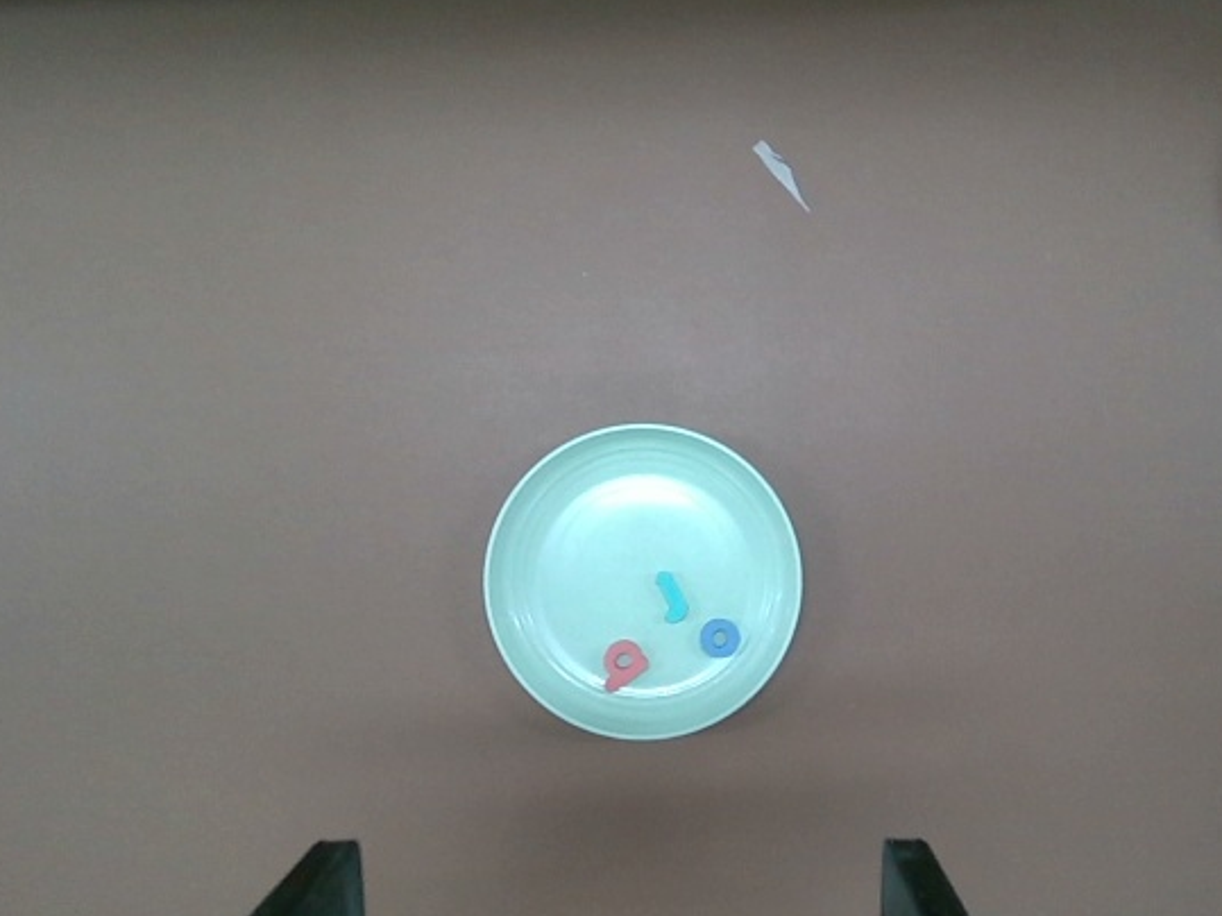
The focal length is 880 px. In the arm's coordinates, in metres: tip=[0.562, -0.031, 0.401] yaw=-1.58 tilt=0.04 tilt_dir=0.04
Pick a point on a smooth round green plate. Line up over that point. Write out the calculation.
Smooth round green plate: at (620, 506)
Spot straight below the gripper: (667, 590)
Error right in the picture ~ -0.029 m
Error up in the picture ~ 0.055 m
Picture right, in the arm's axes = (cos(yaw), sin(yaw)) = (cos(-1.58), sin(-1.58)) = (-0.009, -1.000)
Picture up, in the arm's axes = (-sin(yaw), cos(yaw)) = (1.000, -0.009)
Move = error right * picture right + error up * picture up = -0.029 * (-0.009, -1.000) + 0.055 * (1.000, -0.009) = (0.055, 0.029) m
Goal = tip + move = (0.562, -0.031) + (0.055, 0.029) = (0.617, -0.002) m
Length of the move = sqrt(0.055**2 + 0.029**2) = 0.062 m
Lined up already (within 0.02 m)? 0.062 >= 0.02, so no
